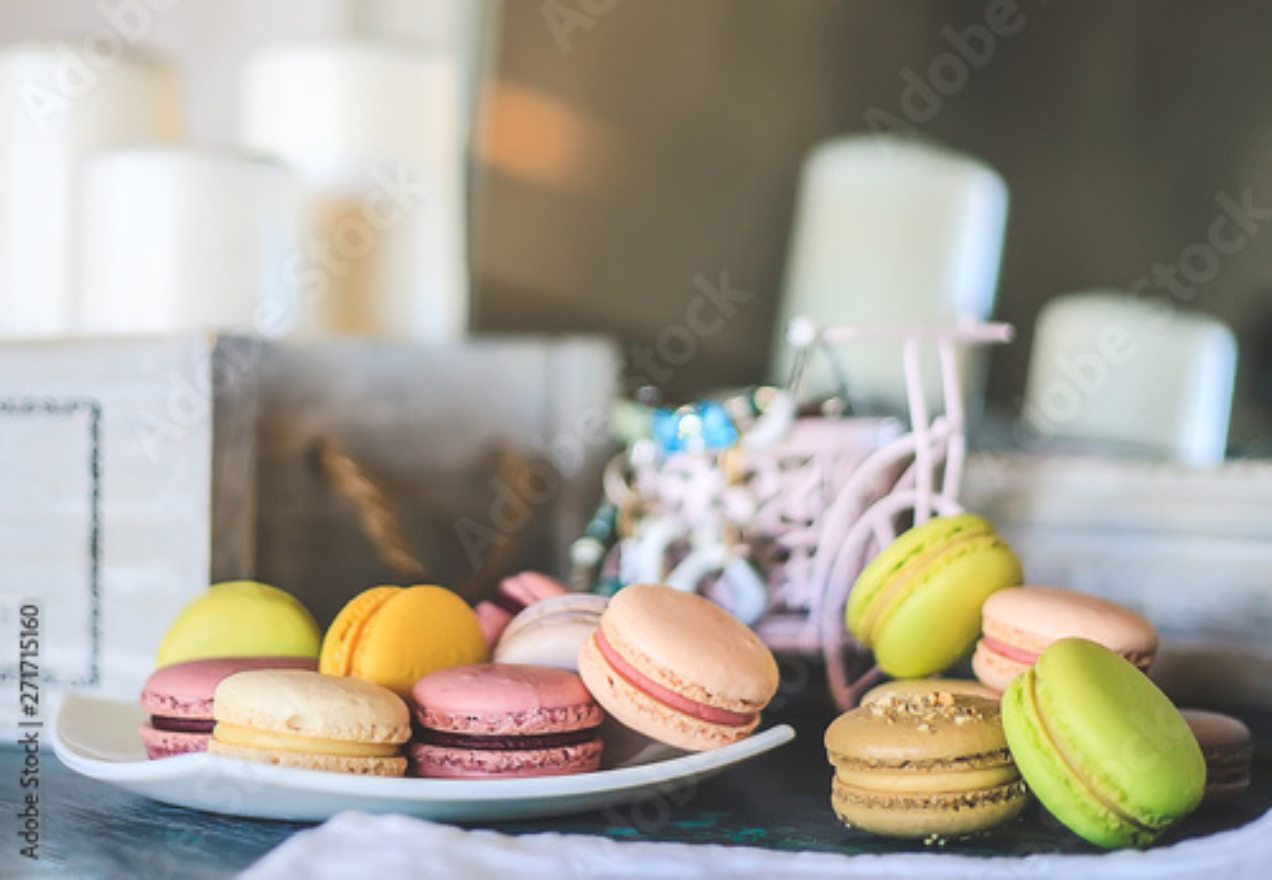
Give me the width of the macaron seen at column 1102, row 746, please. Reply in plain English. 4.6 centimetres
Whats the length of the pink macaron seen at column 504, row 723
Reply in plain English. I'd put the pink macaron seen at column 504, row 723 at 4.3 centimetres.
Does the orange macaron seen at column 677, row 667 fit in 8 centimetres of space side to side? Write 1 for yes and 0 for no. 1
Tell me the actual length of the beige macaron seen at column 311, row 723. Reply in plain English. It comes to about 4.5 centimetres.
What's the span of the white ceramic plate along its longest direction? Reply in plain English. It measures roughly 16.6 centimetres.
